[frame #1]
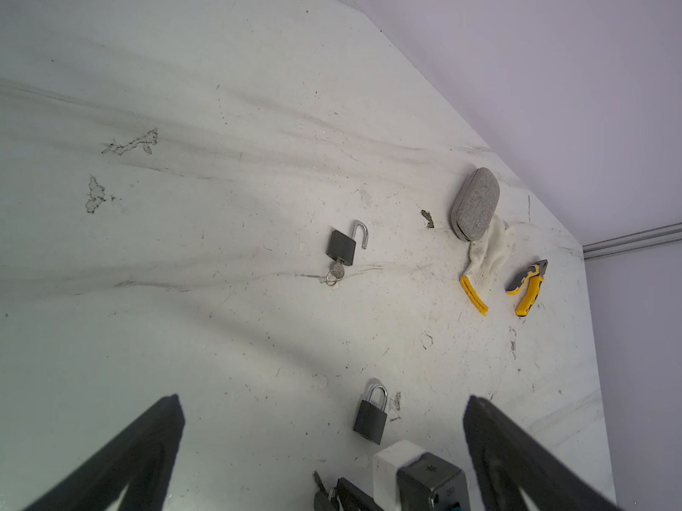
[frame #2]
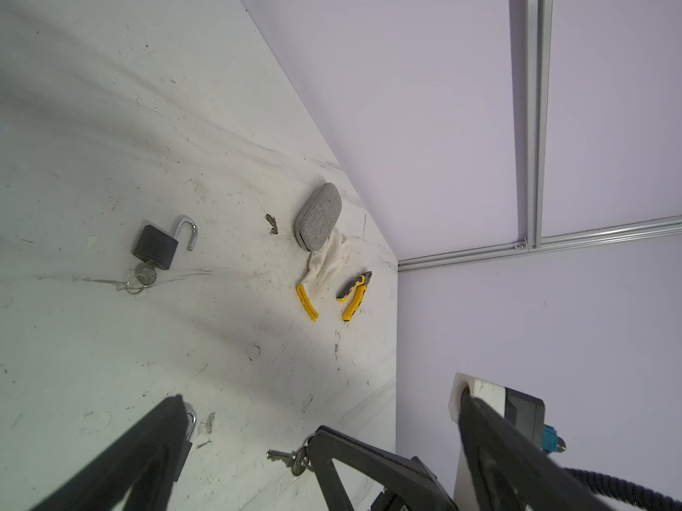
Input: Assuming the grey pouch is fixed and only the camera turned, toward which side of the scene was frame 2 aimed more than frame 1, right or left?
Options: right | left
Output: right
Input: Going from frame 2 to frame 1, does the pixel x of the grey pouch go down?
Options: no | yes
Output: no
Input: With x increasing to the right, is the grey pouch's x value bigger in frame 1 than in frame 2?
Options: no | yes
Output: yes
